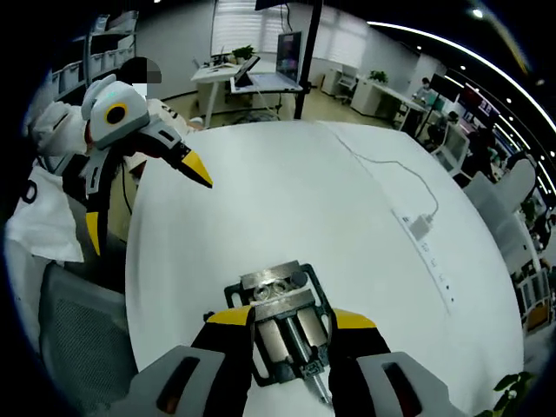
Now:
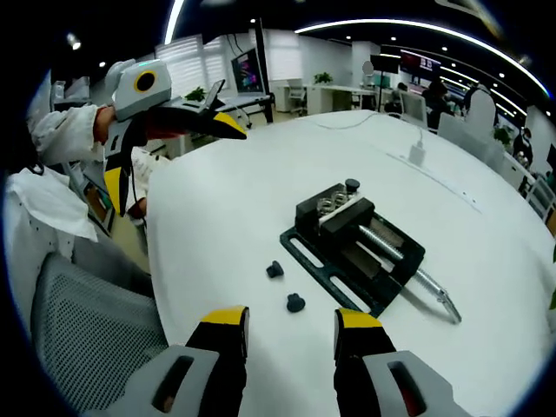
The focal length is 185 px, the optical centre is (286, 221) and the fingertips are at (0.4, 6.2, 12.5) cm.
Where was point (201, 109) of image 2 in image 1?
[174, 144]
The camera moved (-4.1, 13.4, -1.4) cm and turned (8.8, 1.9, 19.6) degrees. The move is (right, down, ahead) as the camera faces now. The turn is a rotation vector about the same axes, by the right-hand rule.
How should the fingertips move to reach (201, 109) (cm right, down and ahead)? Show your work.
In image 1: (174, 144)
Lens distortion: too large to triangulate
Estimated depth ≈ 18.0 cm
Right of the camera ≈ -10.5 cm
Down from the camera ≈ -13.8 cm
Offset = (right, down, depth) − fingertips = (-10.5, -13.8, 18.0) − (0.4, 6.2, 12.5) = (-10.9, -20.0, 5.5) cm
Between the fingers? no
